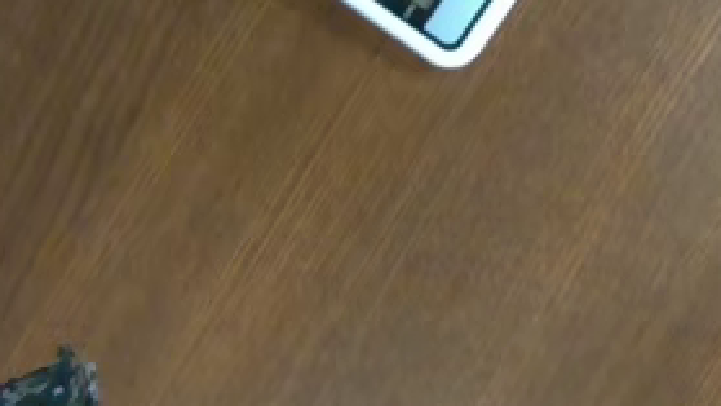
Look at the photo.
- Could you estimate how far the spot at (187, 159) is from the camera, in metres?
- 0.320 m
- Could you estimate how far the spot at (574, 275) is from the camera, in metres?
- 0.305 m
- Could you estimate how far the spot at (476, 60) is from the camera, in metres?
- 0.304 m
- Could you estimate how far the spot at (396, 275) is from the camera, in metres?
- 0.313 m
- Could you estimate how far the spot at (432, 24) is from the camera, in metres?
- 0.288 m
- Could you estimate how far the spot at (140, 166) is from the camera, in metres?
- 0.322 m
